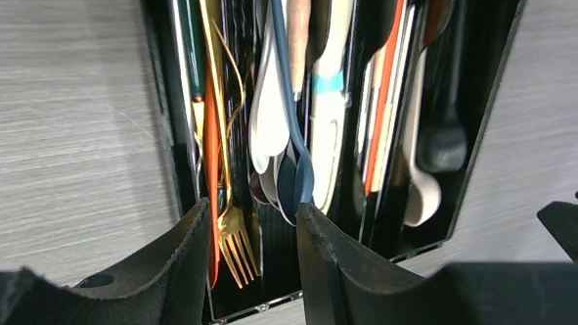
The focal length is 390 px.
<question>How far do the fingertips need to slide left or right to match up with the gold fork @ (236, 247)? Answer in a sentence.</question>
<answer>The left-right offset of the gold fork @ (236, 247) with respect to the end effector is 1.8 centimetres left.</answer>
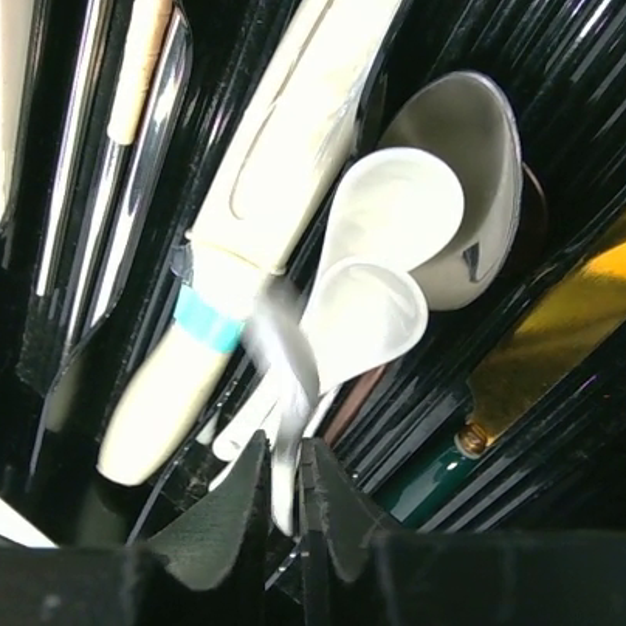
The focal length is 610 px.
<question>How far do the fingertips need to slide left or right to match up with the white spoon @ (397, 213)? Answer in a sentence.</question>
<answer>The left-right offset of the white spoon @ (397, 213) with respect to the end effector is 2.2 centimetres right.</answer>
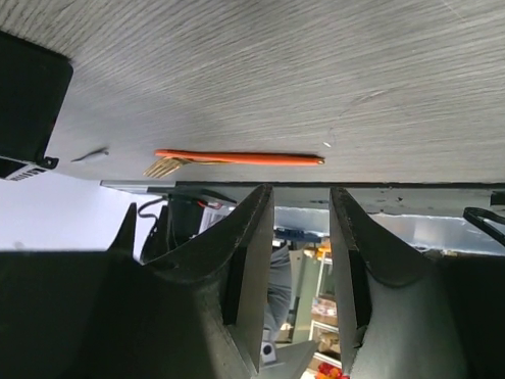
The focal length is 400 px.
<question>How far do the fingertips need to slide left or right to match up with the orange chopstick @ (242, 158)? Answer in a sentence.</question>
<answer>The left-right offset of the orange chopstick @ (242, 158) with respect to the end effector is 5.0 centimetres left.</answer>
